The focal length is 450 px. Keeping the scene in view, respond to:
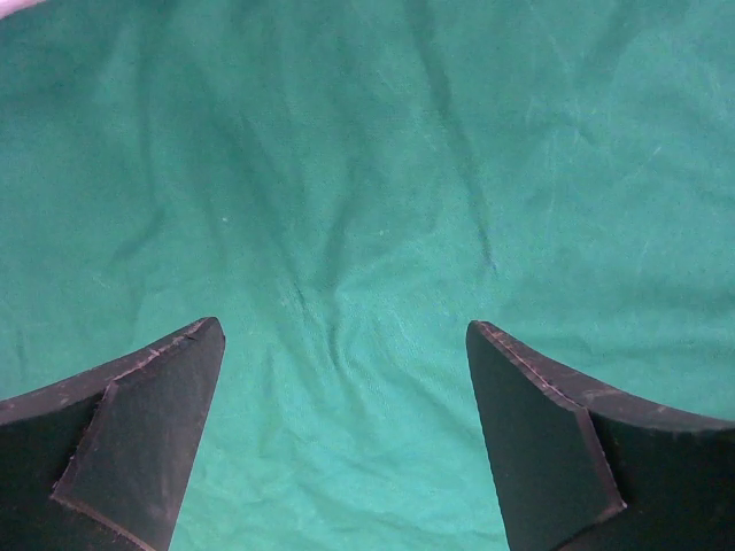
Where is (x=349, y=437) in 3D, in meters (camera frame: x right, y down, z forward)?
(-0.006, 0.098, 0.278)

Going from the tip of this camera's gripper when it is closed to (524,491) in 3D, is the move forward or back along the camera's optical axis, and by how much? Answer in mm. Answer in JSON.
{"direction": "back", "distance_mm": 50}

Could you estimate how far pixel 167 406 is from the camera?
11.0cm

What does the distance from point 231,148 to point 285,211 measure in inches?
1.48

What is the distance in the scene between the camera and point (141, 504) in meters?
0.098

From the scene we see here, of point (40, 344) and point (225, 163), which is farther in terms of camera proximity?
point (40, 344)

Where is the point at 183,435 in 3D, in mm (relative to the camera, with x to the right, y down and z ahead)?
(-47, 41, 119)

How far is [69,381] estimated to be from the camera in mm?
93

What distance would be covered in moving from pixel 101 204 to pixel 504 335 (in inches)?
7.56

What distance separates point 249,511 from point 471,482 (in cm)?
15.0

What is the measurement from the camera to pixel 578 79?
200mm

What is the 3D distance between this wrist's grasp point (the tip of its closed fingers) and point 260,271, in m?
0.094

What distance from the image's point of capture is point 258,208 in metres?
0.217

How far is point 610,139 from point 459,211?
3.04 inches

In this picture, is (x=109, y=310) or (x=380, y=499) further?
(x=380, y=499)

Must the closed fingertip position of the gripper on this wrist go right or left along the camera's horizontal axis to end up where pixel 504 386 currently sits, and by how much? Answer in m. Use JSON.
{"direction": "right", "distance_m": 0.042}

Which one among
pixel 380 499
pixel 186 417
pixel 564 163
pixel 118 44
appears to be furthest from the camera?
pixel 380 499

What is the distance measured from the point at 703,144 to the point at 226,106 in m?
0.224

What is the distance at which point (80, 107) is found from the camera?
0.195m

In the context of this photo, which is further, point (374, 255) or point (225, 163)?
point (374, 255)

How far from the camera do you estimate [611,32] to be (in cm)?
19.3

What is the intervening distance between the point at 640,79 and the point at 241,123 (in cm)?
18.0

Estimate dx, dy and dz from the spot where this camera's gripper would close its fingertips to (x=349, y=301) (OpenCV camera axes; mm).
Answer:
(1, -5, 90)

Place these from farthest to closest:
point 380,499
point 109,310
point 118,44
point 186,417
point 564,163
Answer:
point 380,499 → point 109,310 → point 564,163 → point 118,44 → point 186,417

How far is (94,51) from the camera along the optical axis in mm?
186

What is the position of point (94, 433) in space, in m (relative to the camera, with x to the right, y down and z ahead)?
(-0.048, 0.028, 0.081)

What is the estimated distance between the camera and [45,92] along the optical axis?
0.629ft
